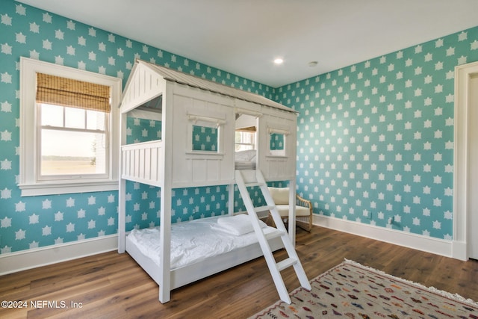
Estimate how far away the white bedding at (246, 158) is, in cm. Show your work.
Edge pixels: (234, 159), (256, 159)
Actual size ≈ 24.7 cm
Size in pixels = 256 − 234 = 22 px
Focal length ≈ 220 px
Distance from the camera = focal length × actual size ÷ size in pixels = 220 × 24.7 ÷ 22 = 247.0 cm
